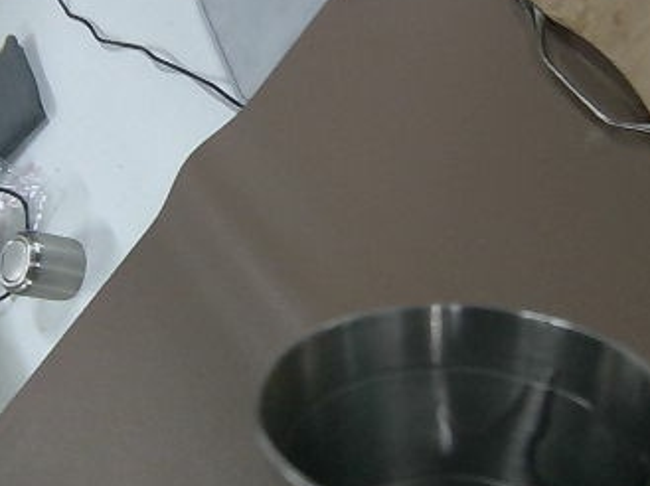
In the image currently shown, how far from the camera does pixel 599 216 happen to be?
0.434 meters

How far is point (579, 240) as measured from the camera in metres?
0.439

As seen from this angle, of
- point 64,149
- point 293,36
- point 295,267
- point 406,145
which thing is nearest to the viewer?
point 406,145

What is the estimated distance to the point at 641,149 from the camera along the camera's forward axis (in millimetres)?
427

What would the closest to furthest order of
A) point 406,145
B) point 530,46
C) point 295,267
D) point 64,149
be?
point 530,46 < point 406,145 < point 295,267 < point 64,149

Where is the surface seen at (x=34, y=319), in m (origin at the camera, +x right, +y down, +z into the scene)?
(-0.264, 0.068, 0.858)

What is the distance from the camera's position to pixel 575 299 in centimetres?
43.5

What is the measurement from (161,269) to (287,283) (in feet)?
0.357

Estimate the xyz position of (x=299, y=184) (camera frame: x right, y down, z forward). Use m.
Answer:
(-0.015, -0.035, 0.552)

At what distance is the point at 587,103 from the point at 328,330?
252 millimetres

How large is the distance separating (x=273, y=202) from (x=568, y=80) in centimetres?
19.7

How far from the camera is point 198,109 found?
773mm

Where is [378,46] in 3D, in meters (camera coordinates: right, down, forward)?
(0.031, -0.115, 0.532)

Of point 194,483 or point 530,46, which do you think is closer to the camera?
point 530,46

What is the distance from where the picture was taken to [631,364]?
230 mm

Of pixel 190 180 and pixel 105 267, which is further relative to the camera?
pixel 105 267

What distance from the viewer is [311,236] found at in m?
0.540

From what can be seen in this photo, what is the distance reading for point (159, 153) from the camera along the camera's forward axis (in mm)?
794

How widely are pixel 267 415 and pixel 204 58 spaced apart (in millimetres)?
593

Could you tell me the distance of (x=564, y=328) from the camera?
0.788 ft

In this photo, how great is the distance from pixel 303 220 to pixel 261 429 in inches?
13.07

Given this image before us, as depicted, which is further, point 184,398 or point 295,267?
point 184,398

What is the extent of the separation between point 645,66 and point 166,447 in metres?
0.363
